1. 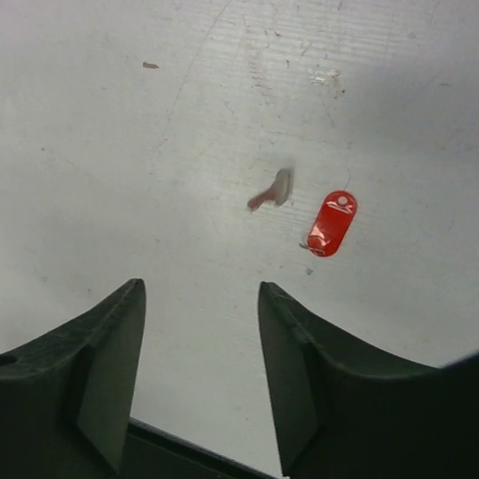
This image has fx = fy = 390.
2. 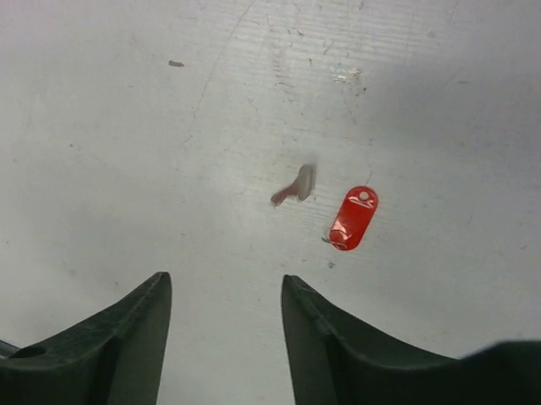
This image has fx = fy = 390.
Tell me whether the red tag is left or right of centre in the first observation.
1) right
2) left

1

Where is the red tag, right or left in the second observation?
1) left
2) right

2

